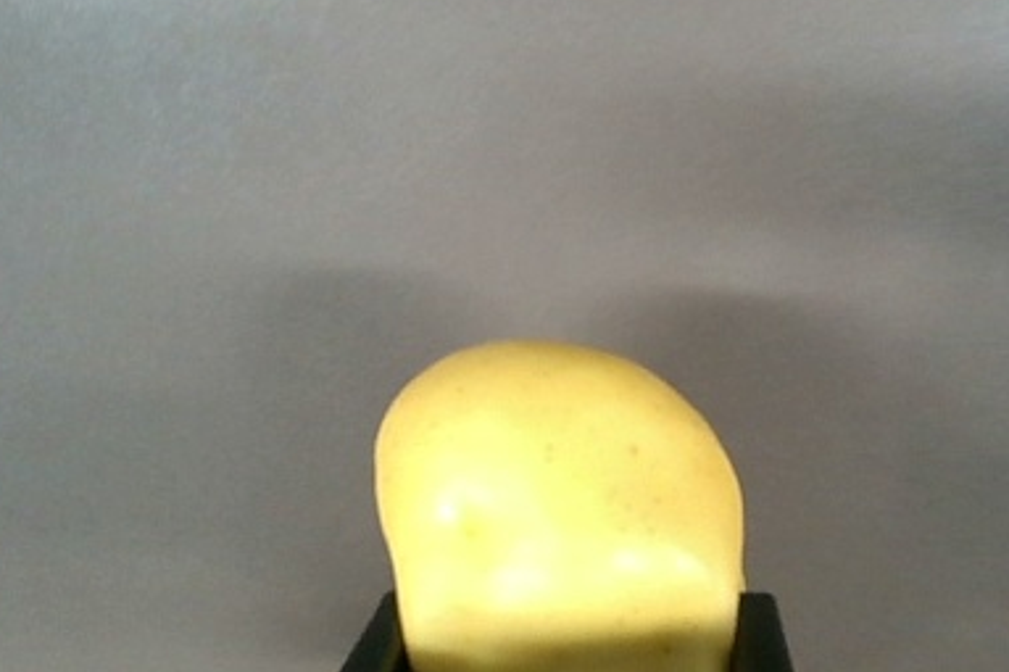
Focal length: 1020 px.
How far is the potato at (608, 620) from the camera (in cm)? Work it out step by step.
True size ≈ 4.6 cm
Edge pixels: (407, 649), (738, 602)
Size in the image = √((738 - 407)² + (649 - 602)²) = 334 px
Distance from the camera = focal length · true size / size in the image = 1020 · 4.6 / 334 = 14.0 cm
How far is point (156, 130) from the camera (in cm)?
20.7
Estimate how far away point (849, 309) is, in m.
0.216
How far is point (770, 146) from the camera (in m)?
0.208
